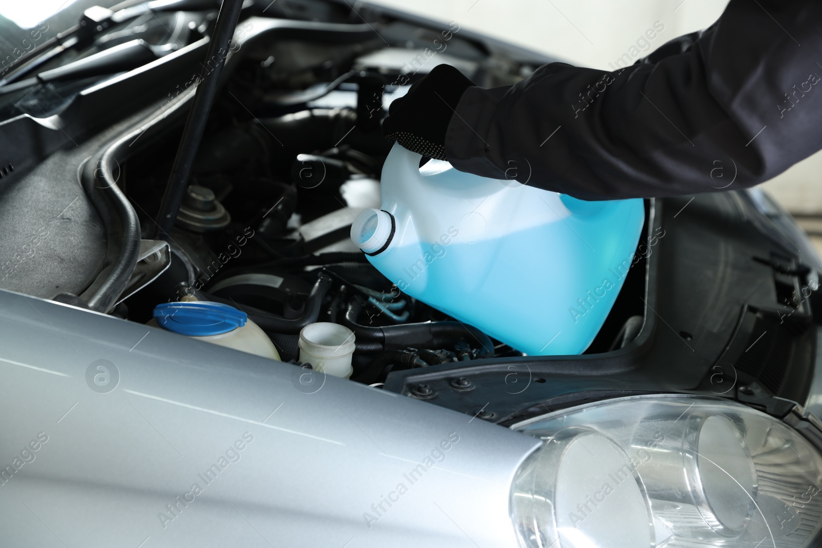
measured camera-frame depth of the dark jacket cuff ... 0.848 m
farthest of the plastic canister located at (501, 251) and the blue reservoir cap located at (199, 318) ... The plastic canister
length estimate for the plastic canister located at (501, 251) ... 0.291 m
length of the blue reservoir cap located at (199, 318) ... 0.085 m
